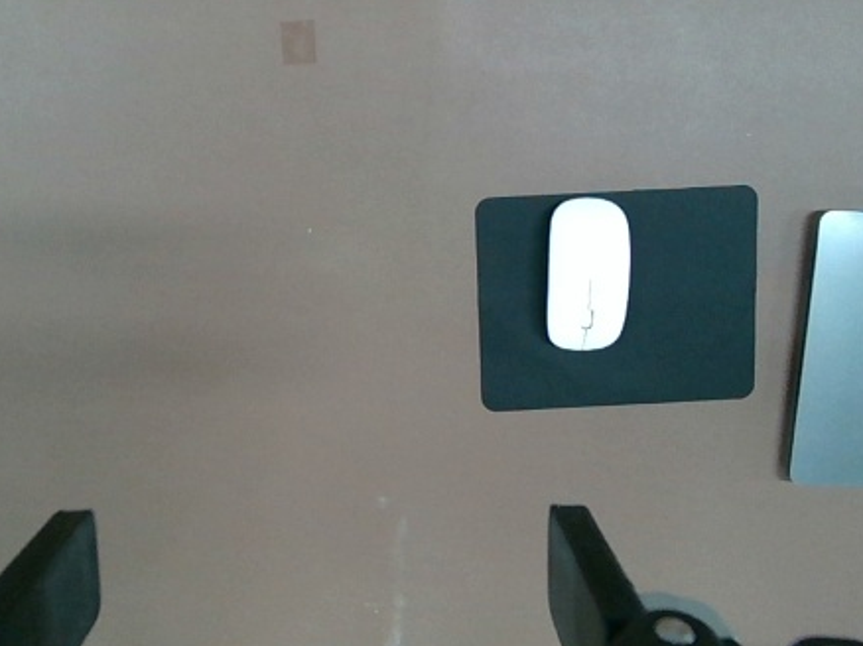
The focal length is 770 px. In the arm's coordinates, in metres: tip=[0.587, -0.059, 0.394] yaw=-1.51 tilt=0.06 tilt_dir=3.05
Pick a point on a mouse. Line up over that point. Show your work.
Mouse: at (590, 233)
Where the gripper would land: (366, 235)
Gap right in the image ≈ 0.162 m
Gap up in the image ≈ 0.001 m
Image right, in the arm's axes = (cos(yaw), sin(yaw)) = (cos(-1.51), sin(-1.51)) = (0.061, -0.998)
Image up, in the arm's axes = (-sin(yaw), cos(yaw)) = (0.998, 0.061)
Move = gap right × image right + gap up × image up = 0.162 × (0.061, -0.998) + 0.001 × (0.998, 0.061) = (0.011, -0.162) m
Goal = tip + move = (0.587, -0.059) + (0.011, -0.162) = (0.598, -0.221) m
Length of the move = √(0.011² + (-0.162)²) = 0.162 m
Lined up to begin with (within 0.02 m)? 0.162 ≥ 0.02, so no
